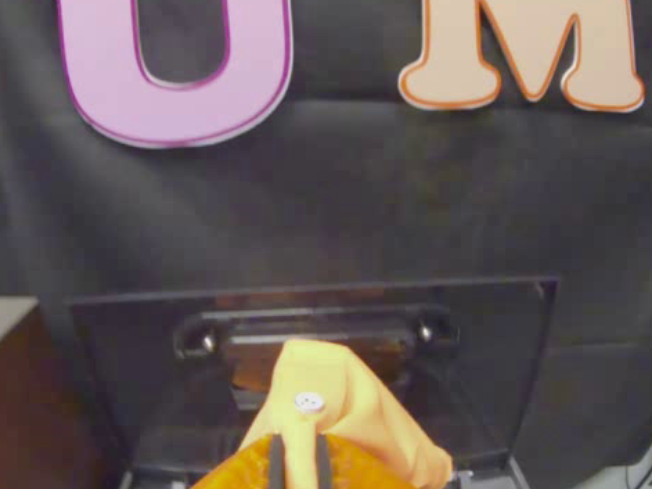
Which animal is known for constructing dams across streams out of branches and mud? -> The beaver is known for constructing dams across streams.
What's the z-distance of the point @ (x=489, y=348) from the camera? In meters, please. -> The point @ (x=489, y=348) sits 0.314 m from the camera.
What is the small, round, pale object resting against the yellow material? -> It appears to be a button.
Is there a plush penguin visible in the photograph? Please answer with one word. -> No
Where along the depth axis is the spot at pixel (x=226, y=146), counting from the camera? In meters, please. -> From the lens, the spot at pixel (x=226, y=146) is about 0.453 m away.
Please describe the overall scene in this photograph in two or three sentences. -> A gripper with orange fingers holds a piece of yellow fabric bearing a pale button, in front of a dark, recessed opening with a glossy bar-like part inside. Above the opening, large decorative letters are attached to a black surface. Part of a brown object is visible at the left edge.
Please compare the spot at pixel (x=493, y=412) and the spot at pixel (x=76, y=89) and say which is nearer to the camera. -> Of the spot at pixel (x=493, y=412) and the spot at pixel (x=76, y=89), the one in front from the camera's view is the spot at pixel (x=493, y=412).
